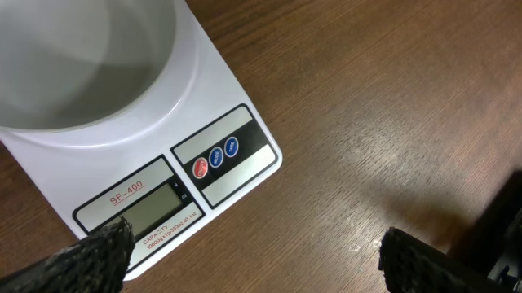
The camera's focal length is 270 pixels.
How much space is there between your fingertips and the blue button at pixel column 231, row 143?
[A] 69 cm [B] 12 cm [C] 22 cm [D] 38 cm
[B] 12 cm
